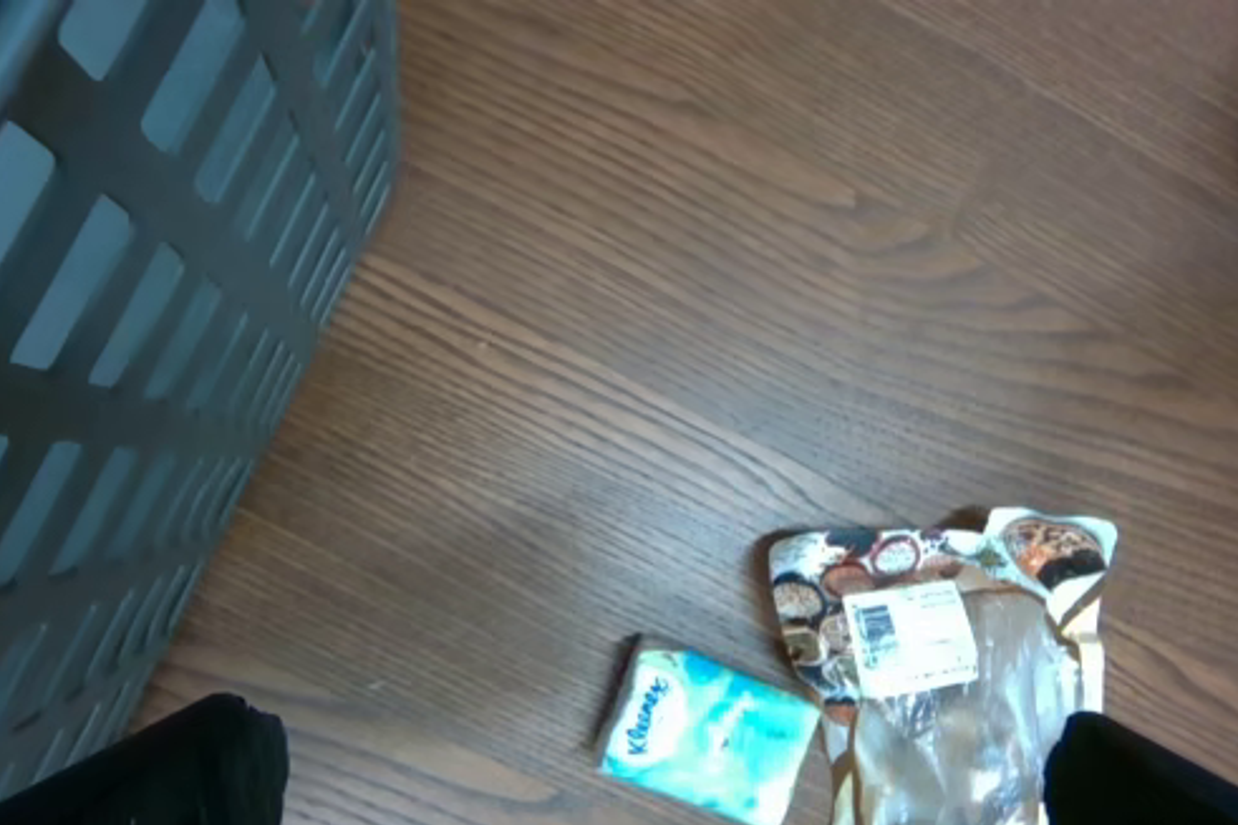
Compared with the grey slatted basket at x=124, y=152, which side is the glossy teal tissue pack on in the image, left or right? Right.
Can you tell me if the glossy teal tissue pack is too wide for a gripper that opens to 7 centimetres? No.
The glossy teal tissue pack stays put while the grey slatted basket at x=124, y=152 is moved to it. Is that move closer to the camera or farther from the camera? Farther.
